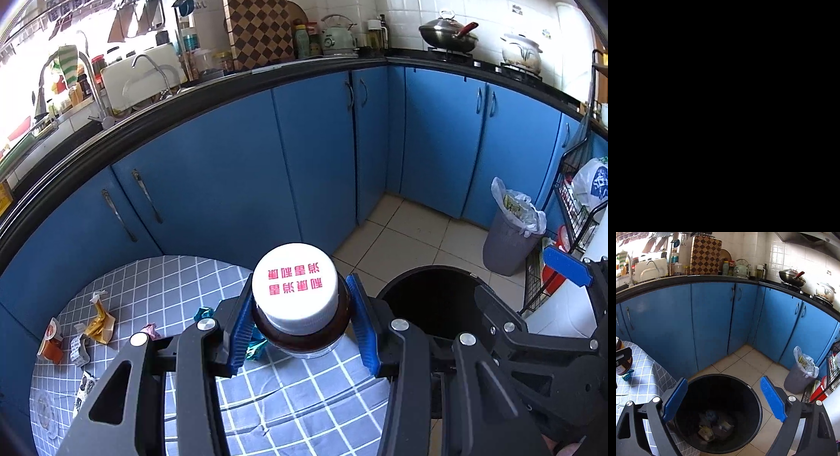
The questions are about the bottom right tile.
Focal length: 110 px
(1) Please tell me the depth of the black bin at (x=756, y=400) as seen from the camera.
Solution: 247 mm
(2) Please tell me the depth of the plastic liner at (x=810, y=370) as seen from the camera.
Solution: 654 mm
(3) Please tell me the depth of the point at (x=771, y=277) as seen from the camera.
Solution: 1217 mm
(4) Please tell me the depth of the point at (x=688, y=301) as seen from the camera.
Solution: 523 mm
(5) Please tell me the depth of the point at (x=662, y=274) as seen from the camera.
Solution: 626 mm
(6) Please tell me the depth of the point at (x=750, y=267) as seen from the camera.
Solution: 1077 mm
